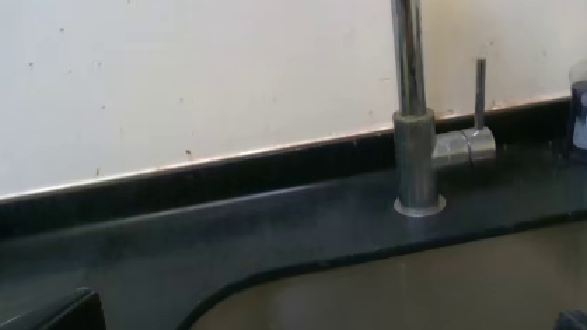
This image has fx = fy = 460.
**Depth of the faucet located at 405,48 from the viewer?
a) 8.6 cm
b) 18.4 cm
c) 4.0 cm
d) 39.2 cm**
d

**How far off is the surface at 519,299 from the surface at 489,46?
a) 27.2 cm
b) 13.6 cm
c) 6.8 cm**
a

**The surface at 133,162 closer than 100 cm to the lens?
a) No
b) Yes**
b

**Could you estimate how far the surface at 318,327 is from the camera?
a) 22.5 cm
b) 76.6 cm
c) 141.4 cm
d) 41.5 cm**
d

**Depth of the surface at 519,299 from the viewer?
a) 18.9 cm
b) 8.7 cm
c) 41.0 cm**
c

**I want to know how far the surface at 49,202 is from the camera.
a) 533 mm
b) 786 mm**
a

